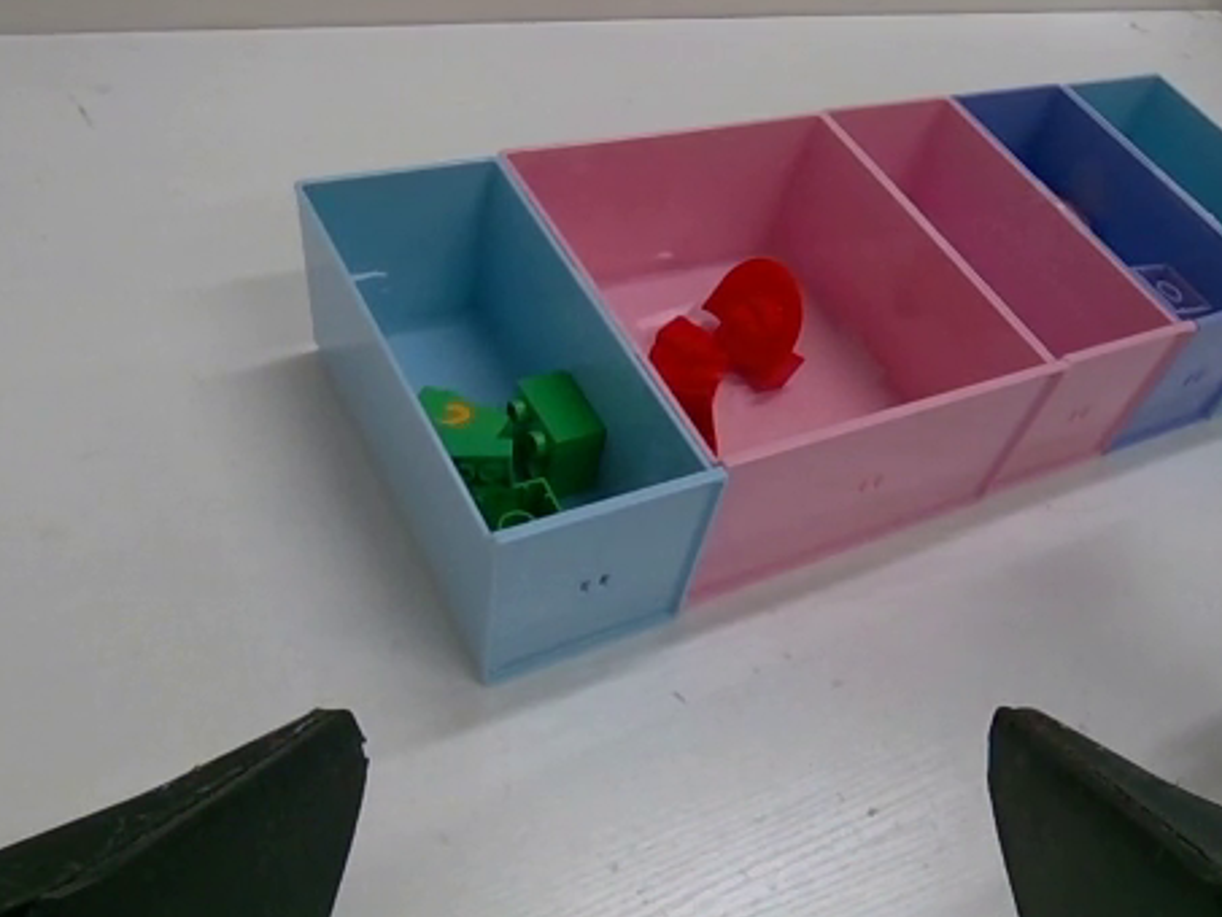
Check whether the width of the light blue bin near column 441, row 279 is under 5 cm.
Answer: No
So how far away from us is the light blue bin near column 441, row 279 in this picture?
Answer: ~40.6 cm
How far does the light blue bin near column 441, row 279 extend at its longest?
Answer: ~18.0 cm
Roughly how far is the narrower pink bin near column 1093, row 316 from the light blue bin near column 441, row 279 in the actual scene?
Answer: ~27.0 cm
